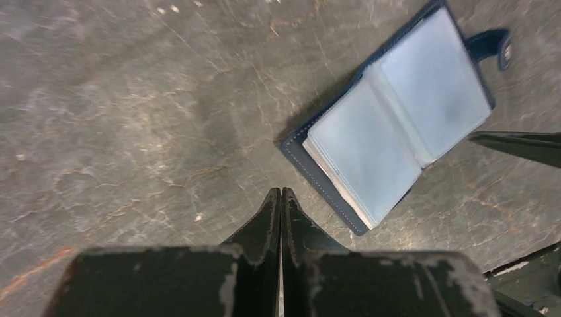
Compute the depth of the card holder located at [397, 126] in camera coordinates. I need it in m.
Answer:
Approximately 0.207 meters.
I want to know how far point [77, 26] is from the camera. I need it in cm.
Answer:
Close to 15.2 centimeters.
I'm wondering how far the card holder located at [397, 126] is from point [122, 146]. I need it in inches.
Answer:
Roughly 7.3 inches in a straight line.
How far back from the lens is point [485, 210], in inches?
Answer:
Point [485, 210] sits about 10.8 inches away.
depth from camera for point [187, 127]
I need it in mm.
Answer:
Roughly 181 millimeters.
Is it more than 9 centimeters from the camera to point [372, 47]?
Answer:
yes
